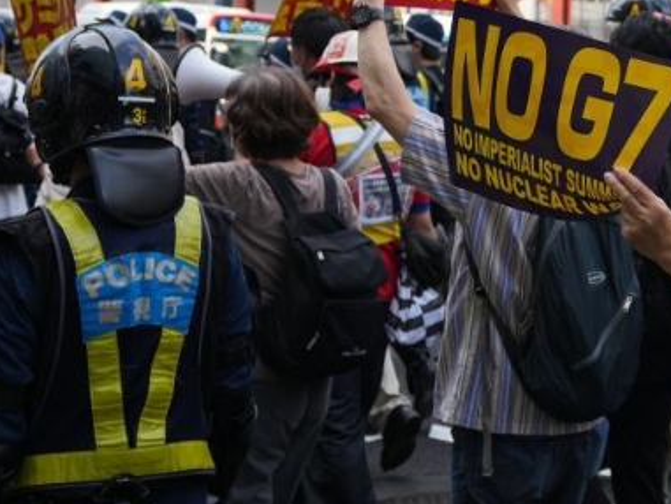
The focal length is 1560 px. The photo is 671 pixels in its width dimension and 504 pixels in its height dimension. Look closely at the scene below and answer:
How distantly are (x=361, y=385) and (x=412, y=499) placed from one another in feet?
4.68

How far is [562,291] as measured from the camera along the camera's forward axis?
137 inches

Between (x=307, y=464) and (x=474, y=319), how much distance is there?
124 cm

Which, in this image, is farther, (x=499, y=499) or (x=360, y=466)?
(x=360, y=466)

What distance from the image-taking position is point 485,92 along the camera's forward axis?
10.4 feet

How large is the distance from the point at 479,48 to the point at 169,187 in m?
0.72

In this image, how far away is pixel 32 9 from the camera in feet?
23.8

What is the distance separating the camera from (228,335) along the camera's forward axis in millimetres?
3097

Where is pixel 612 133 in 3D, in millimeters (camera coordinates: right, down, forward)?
(526, -226, 2945)

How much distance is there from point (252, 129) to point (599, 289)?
52.6 inches

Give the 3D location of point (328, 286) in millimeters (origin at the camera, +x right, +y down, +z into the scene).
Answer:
(-19, 97, 4452)

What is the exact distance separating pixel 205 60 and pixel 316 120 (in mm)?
1614

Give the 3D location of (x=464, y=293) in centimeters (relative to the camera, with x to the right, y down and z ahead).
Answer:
(31, 10, 377)

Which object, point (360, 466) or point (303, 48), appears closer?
point (360, 466)

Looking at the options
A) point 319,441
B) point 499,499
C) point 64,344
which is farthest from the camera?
point 319,441

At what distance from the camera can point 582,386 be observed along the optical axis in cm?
354

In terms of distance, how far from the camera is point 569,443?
12.2 ft

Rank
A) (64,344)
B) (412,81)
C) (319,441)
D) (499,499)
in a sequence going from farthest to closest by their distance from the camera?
1. (412,81)
2. (319,441)
3. (499,499)
4. (64,344)

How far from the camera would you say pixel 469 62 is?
321 centimetres

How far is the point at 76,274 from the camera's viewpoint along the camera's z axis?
2.81 metres

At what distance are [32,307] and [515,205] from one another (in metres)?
0.97

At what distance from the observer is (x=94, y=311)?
2.82 meters

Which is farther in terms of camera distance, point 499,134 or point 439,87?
point 439,87
